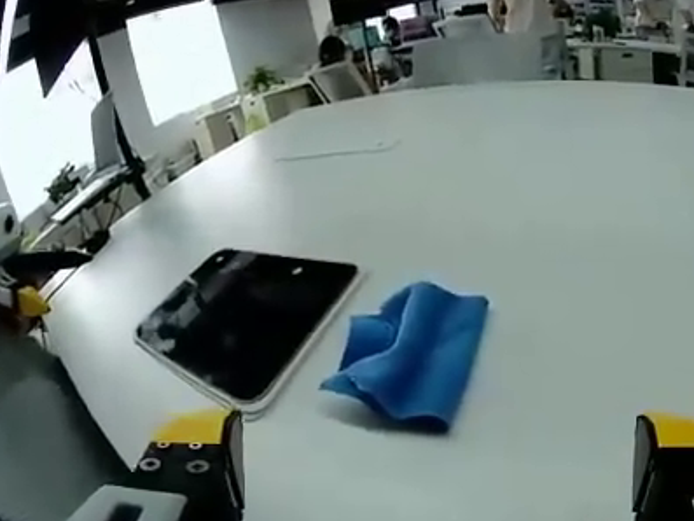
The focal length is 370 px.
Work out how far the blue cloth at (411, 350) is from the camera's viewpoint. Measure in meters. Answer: 0.209
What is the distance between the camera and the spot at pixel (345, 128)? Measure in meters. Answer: 0.864
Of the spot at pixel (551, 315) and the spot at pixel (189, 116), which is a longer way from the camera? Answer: spot at pixel (189, 116)
